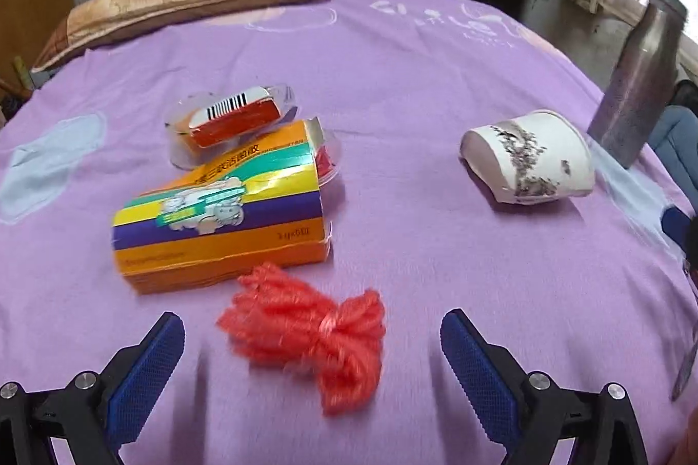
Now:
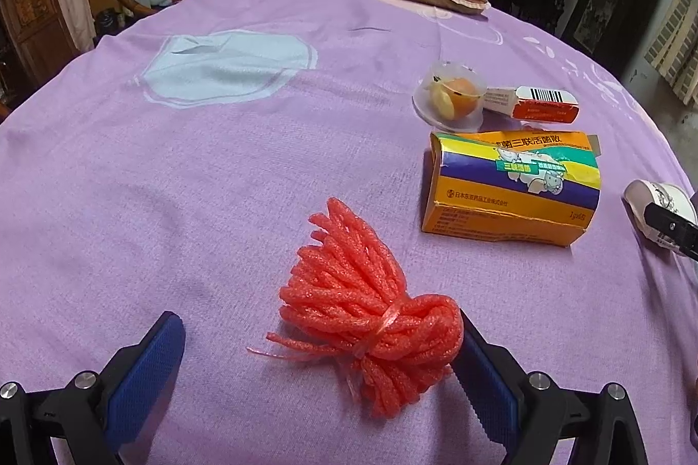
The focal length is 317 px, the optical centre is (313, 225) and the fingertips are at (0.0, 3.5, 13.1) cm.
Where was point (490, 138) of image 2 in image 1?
[191, 178]
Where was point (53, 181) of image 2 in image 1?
out of view
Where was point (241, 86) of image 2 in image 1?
[47, 190]
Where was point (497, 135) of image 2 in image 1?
[199, 170]
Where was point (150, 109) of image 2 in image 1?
out of view
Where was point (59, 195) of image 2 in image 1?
out of view
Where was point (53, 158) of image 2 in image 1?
out of view
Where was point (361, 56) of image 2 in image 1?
[147, 112]
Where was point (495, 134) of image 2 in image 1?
[198, 170]
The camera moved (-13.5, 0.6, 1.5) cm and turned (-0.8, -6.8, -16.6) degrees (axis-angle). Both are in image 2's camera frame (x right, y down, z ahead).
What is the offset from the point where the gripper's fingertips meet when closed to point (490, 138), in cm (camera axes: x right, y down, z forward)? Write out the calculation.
In image 1: (191, 178)
Lens distortion: too large to triangulate
Depth by eye ≈ 15.3 cm
Right of the camera ≈ 10.0 cm
Down from the camera ≈ -4.9 cm
Offset = (right, down, depth) − fingertips = (10.0, -4.9, 15.3) − (0.0, 3.5, 13.1) = (10.0, -8.4, 2.2) cm
Would closing now pinch that exact spot? no
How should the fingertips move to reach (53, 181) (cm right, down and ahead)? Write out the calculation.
In image 1: out of view, so can't triangulate
Depth by eye ≈ 14.5 cm
Right of the camera ≈ -16.1 cm
Down from the camera ≈ -2.8 cm
Offset = (right, down, depth) − fingertips = (-16.1, -2.8, 14.5) − (0.0, 3.5, 13.1) = (-16.1, -6.3, 1.4) cm
Would closing now pinch that exact spot? no
